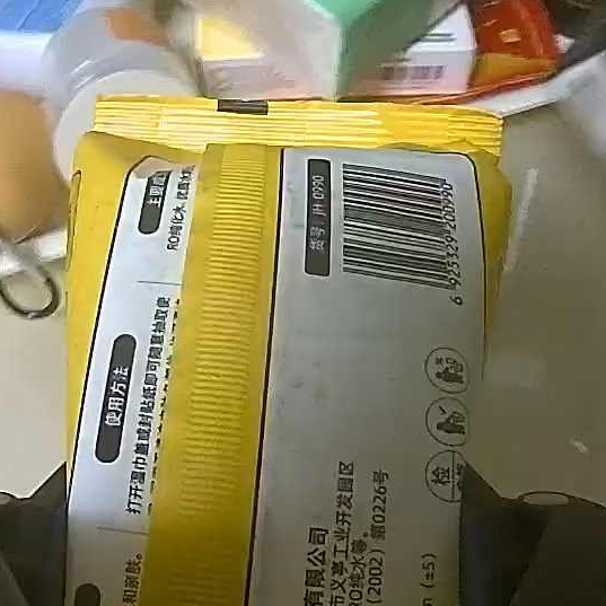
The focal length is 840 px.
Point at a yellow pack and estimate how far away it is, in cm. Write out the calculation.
Position in the image: (277, 372)
Opposite edges: (67, 393), (470, 409)
Apparent size = √((470 − 67)² + (409 − 393)²) = 403 px
Actual size ≈ 6.1 cm
Distance = focal length × actual size ÷ apparent size = 840 × 6.1 ÷ 403 = 12.7 cm
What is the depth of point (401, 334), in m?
0.13
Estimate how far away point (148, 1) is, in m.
0.33
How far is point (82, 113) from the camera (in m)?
0.27
